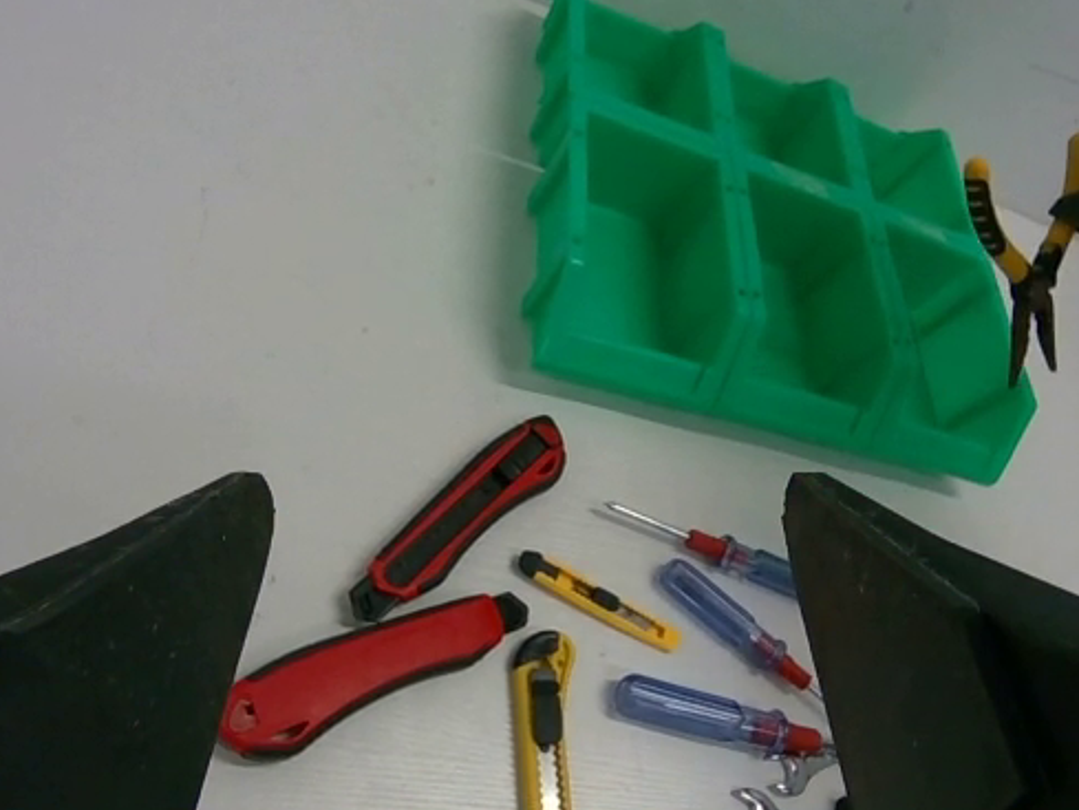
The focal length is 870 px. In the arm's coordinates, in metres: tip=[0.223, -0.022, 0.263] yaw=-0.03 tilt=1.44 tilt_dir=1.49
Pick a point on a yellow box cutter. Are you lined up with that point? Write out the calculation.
Yellow box cutter: pixel (561, 581)
Spot straight below the gripper: (293, 736)
Error right in the picture: about 0.127 m
Error up in the picture: about 0.089 m
Picture right, in the arm's axes = (cos(yaw), sin(yaw)) = (cos(-0.03), sin(-0.03)) = (1.000, -0.030)
Picture up, in the arm's axes = (-sin(yaw), cos(yaw)) = (0.030, 1.000)
Move = error right * picture right + error up * picture up = 0.127 * (1.000, -0.030) + 0.089 * (0.030, 1.000) = (0.130, 0.085) m
New position = tip + move = (0.223, -0.022) + (0.130, 0.085) = (0.353, 0.063) m
Length of the move = sqrt(0.130^2 + 0.085^2) = 0.155 m
Lined up (within 0.02 m)? 0.155 >= 0.02, so no
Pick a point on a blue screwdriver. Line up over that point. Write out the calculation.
Blue screwdriver: pixel (757, 566)
Spot straight below the gripper: (293, 736)
Error right in the picture: about 0.252 m
Error up in the picture: about 0.115 m
Picture right, in the arm's axes = (cos(yaw), sin(yaw)) = (cos(-0.03), sin(-0.03)) = (1.000, -0.030)
Picture up, in the arm's axes = (-sin(yaw), cos(yaw)) = (0.030, 1.000)
Move = error right * picture right + error up * picture up = 0.252 * (1.000, -0.030) + 0.115 * (0.030, 1.000) = (0.255, 0.107) m
New position = tip + move = (0.223, -0.022) + (0.255, 0.107) = (0.478, 0.085) m
Length of the move = sqrt(0.255^2 + 0.107^2) = 0.277 m
Lined up before moving (within 0.02 m)? 0.277 >= 0.02, so no
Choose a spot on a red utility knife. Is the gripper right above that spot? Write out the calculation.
Red utility knife: pixel (521, 462)
Spot straight below the gripper: (293, 736)
Error right in the picture: about 0.099 m
Error up in the picture: about 0.148 m
Picture right, in the arm's axes = (cos(yaw), sin(yaw)) = (cos(-0.03), sin(-0.03)) = (1.000, -0.030)
Picture up, in the arm's axes = (-sin(yaw), cos(yaw)) = (0.030, 1.000)
Move = error right * picture right + error up * picture up = 0.099 * (1.000, -0.030) + 0.148 * (0.030, 1.000) = (0.103, 0.145) m
New position = tip + move = (0.223, -0.022) + (0.103, 0.145) = (0.326, 0.123) m
Length of the move = sqrt(0.103^2 + 0.145^2) = 0.178 m
Lined up (within 0.02 m)? 0.178 >= 0.02, so no
